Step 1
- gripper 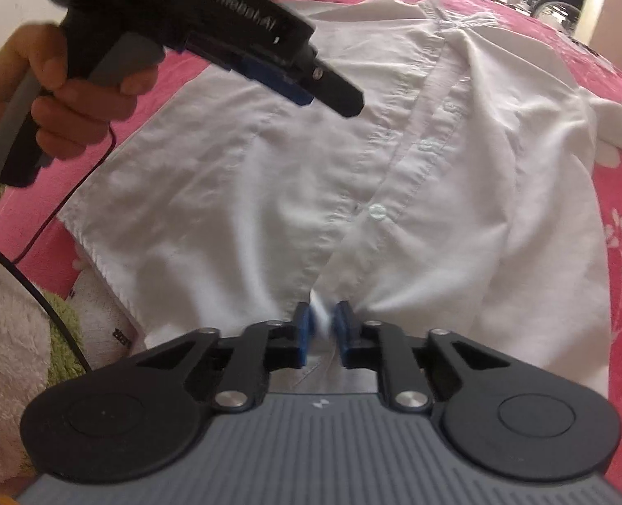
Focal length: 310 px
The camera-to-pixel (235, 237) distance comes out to 170 mm.
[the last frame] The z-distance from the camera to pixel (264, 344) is 86 mm.
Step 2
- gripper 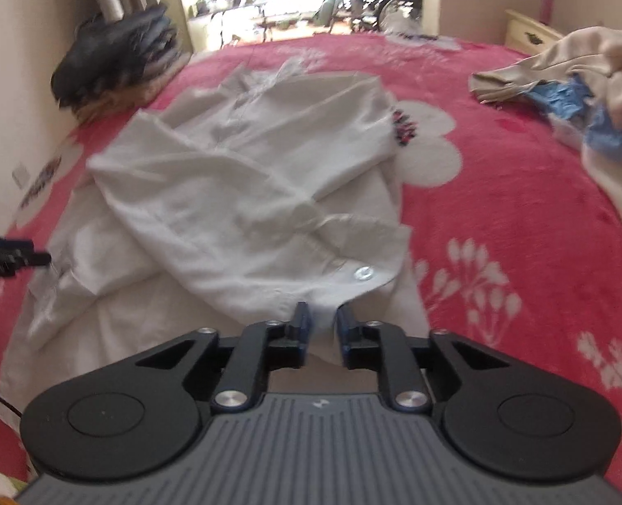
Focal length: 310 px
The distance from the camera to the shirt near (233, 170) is 245 mm.
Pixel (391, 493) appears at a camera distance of 34 mm.
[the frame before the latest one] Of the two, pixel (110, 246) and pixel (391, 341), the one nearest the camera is pixel (391, 341).
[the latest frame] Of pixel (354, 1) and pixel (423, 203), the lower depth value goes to pixel (423, 203).
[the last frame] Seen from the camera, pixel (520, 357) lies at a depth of 185 mm.
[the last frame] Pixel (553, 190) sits 297 mm from the camera.
